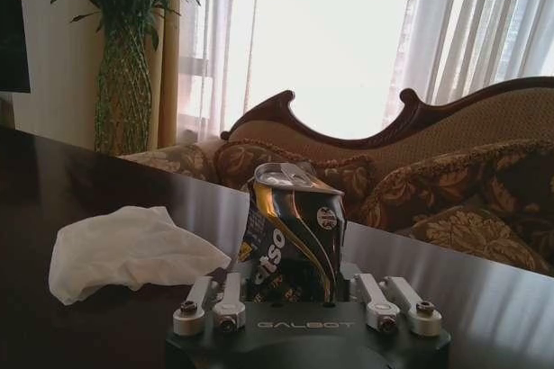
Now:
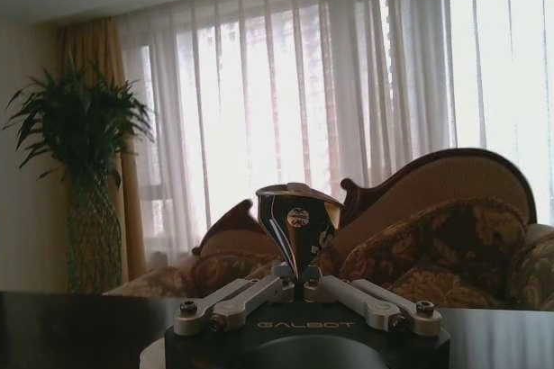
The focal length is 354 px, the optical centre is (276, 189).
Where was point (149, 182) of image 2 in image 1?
[191, 53]
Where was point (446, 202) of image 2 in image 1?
[525, 141]
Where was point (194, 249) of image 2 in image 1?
[223, 133]
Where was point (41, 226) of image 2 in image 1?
[77, 78]
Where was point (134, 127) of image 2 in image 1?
out of view
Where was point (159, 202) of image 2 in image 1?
[199, 79]
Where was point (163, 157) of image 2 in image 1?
[209, 27]
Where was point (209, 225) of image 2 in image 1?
[244, 111]
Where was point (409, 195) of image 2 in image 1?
[479, 124]
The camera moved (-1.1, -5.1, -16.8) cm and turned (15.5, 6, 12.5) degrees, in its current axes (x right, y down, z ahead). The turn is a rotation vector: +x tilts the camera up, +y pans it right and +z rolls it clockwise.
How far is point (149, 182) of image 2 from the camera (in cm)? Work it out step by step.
Same point in image 1: (191, 53)
Lens distortion: small
With the camera's turn undone = (191, 53) rotated by (-15.5, -6, -12.5) degrees = (140, 176)
Parallax in x = 140 - 149 = -9 px, too small to triangulate
Depth ≈ 275.0 cm
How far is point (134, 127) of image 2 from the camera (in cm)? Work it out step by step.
Same point in image 1: out of view, so can't triangulate
Depth ≈ 225.5 cm
